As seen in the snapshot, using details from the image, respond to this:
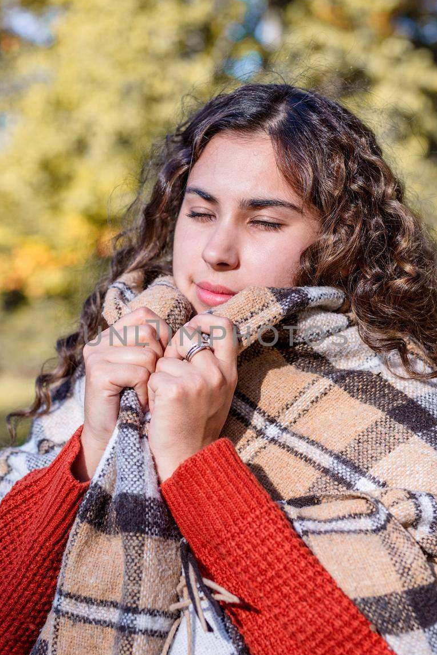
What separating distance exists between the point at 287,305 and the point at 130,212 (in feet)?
3.19

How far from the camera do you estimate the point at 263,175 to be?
1.64 metres

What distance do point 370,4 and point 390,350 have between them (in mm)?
9660

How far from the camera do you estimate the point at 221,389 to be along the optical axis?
4.44 ft

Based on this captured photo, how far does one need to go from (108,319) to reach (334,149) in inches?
27.9

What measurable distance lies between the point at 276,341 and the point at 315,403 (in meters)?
0.16

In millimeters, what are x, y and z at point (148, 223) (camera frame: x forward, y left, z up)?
(2071, 204, 301)

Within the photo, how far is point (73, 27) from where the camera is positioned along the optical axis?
9.85m

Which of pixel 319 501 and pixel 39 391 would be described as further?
pixel 39 391

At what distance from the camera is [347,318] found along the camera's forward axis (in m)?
1.68

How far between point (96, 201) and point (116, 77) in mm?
1648

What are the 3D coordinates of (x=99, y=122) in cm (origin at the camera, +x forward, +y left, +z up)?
(953, 158, 272)

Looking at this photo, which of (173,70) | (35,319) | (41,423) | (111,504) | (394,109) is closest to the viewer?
(111,504)

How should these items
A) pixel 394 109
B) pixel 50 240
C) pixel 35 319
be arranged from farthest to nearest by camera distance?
1. pixel 35 319
2. pixel 50 240
3. pixel 394 109

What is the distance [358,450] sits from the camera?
1.47 metres

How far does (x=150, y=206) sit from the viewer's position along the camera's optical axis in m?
2.08

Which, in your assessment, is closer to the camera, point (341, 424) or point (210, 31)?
point (341, 424)

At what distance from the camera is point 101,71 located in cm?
944

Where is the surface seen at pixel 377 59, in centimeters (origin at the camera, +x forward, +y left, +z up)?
(954, -211, 355)

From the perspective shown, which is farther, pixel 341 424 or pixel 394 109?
pixel 394 109

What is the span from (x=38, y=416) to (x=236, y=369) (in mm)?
699

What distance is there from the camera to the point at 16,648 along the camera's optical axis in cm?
146

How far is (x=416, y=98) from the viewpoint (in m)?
9.64
